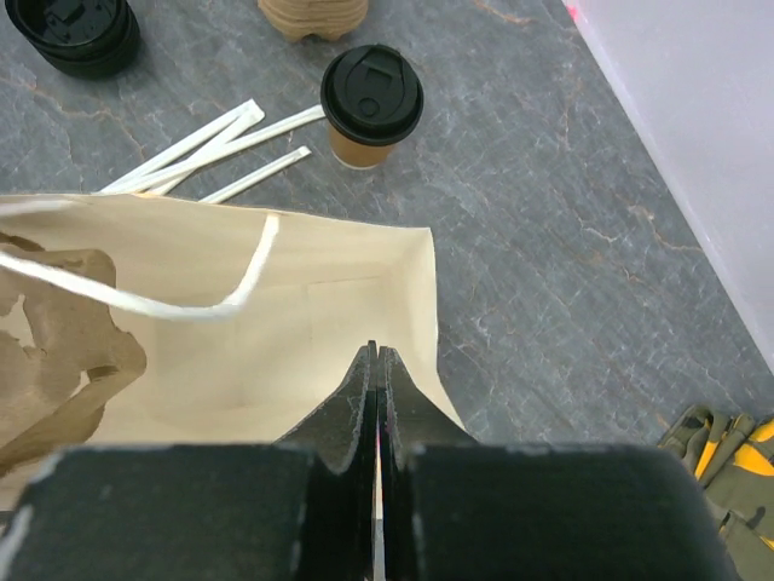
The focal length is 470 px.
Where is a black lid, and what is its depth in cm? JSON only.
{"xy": [371, 97], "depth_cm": 39.0}
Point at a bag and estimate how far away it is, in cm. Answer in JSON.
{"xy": [727, 450], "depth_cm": 49.1}
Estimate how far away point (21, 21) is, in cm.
39.2
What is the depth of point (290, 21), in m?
0.435
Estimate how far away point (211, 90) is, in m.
0.471
